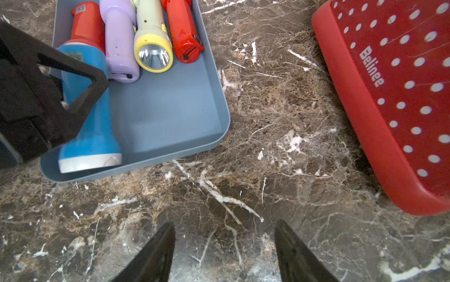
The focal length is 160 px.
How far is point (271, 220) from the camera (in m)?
0.17
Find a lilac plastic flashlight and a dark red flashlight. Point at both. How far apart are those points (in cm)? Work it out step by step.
Lilac plastic flashlight: pixel (118, 11), depth: about 21.0 cm
Dark red flashlight: pixel (188, 44), depth: about 20.4 cm
Gap in the image plane: about 10.5 cm
Depth gap = 21.0 - 20.4 = 0.6 cm
Straight-line distance = sqrt(gap in the image plane^2 + depth gap^2) = sqrt(10.5^2 + 0.6^2) = 10.5 cm
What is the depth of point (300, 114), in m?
0.21
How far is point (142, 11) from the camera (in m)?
0.21
